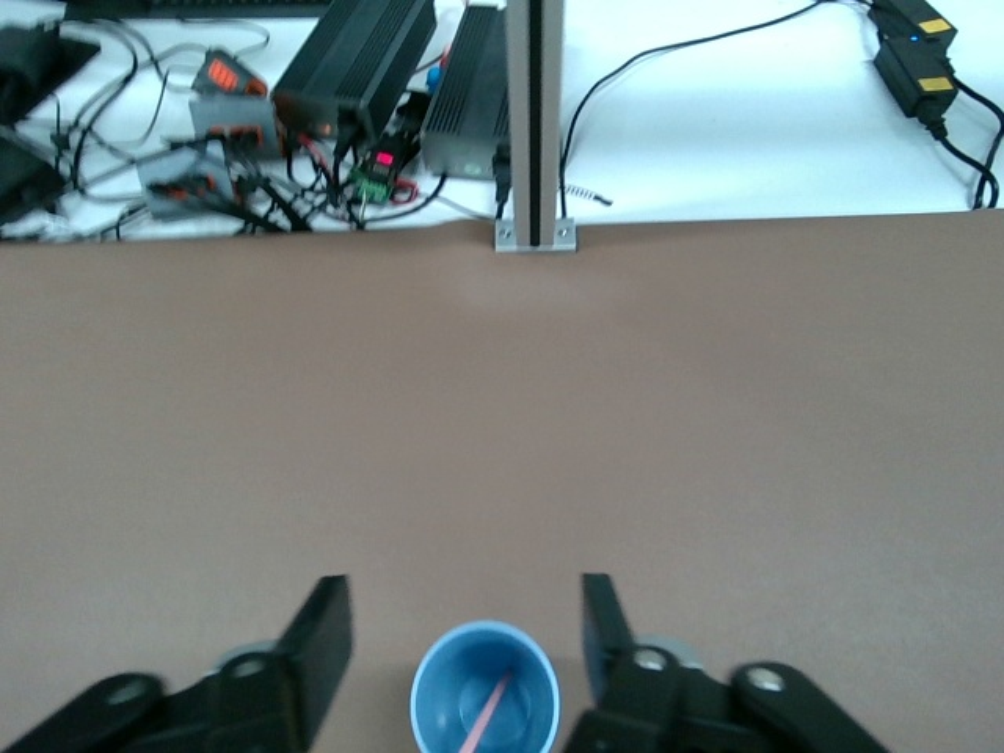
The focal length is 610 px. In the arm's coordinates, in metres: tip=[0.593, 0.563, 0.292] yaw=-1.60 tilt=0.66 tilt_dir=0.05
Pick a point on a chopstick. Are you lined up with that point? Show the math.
Chopstick: at (488, 714)
Spot straight below the gripper: (512, 676)
Error right in the image ≈ -0.015 m
Error up in the image ≈ -0.020 m
Image right, in the arm's axes = (cos(yaw), sin(yaw)) = (cos(-1.60), sin(-1.60)) = (-0.029, -1.000)
Image up, in the arm's axes = (-sin(yaw), cos(yaw)) = (1.000, -0.029)
Move = error right × image right + error up × image up = -0.015 × (-0.029, -1.000) + (-0.020) × (1.000, -0.029) = (-0.020, 0.016) m
Target = tip + move = (0.593, 0.563) + (-0.020, 0.016) = (0.573, 0.579) m
Distance to move = √((-0.020)² + 0.016²) = 0.026 m
Lined up (within 0.02 m)? 0.026 ≥ 0.02, so no
